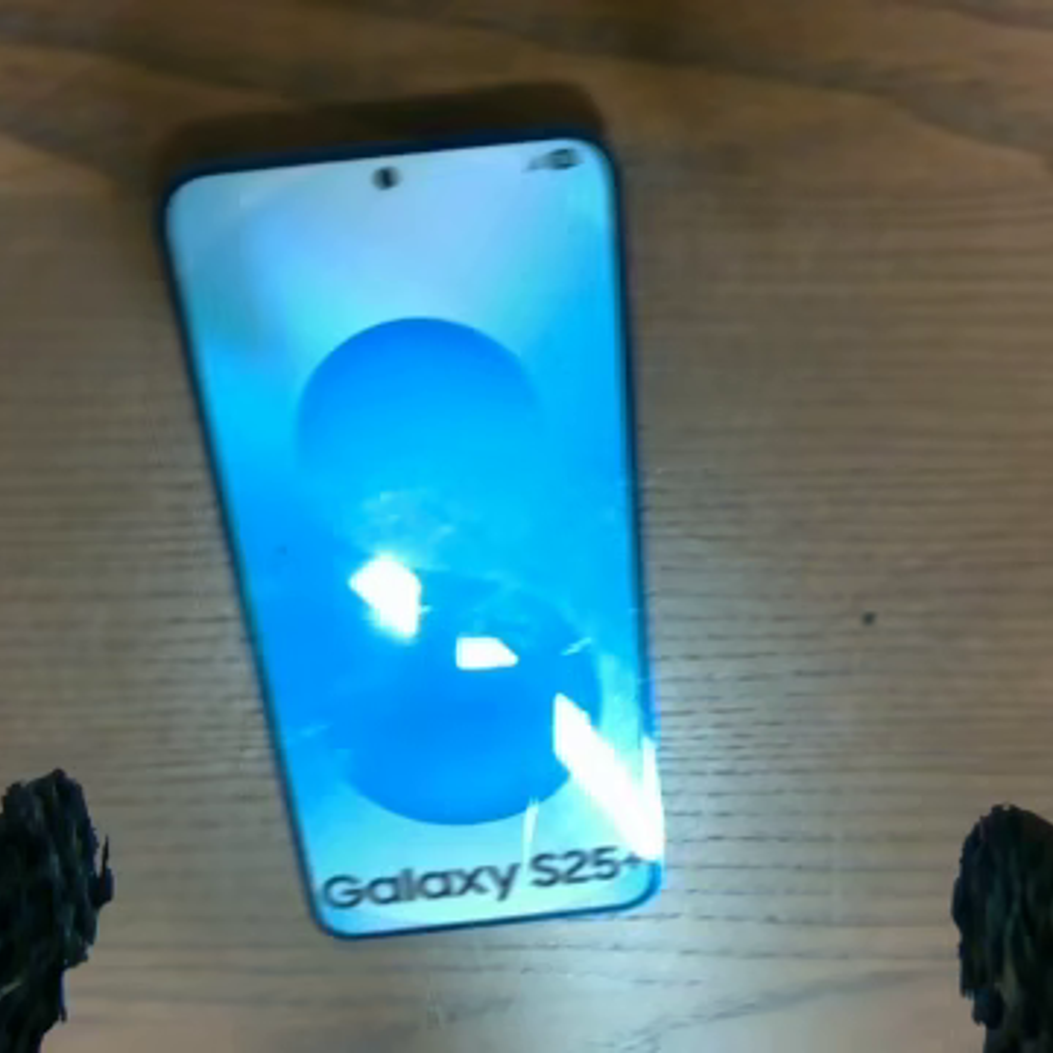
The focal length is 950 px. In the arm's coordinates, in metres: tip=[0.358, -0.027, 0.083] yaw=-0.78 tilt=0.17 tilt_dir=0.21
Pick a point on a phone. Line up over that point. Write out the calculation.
Phone: at (399, 276)
Going straight down, the gripper lands at: (481, 568)
Error right in the picture ~ -0.013 m
Error up in the picture ~ 0.052 m
Picture right, in the arm's axes = (cos(yaw), sin(yaw)) = (cos(-0.78), sin(-0.78)) = (0.711, -0.703)
Picture up, in the arm's axes = (-sin(yaw), cos(yaw)) = (0.703, 0.711)
Move = error right * picture right + error up * picture up = -0.013 * (0.711, -0.703) + 0.052 * (0.703, 0.711) = (0.027, 0.046) m
Target = tip + move = (0.358, -0.027) + (0.027, 0.046) = (0.385, 0.019) m
Distance to move = sqrt(0.027**2 + 0.046**2) = 0.053 m
Lined up before moving (within 0.02 m)? 0.053 >= 0.02, so no
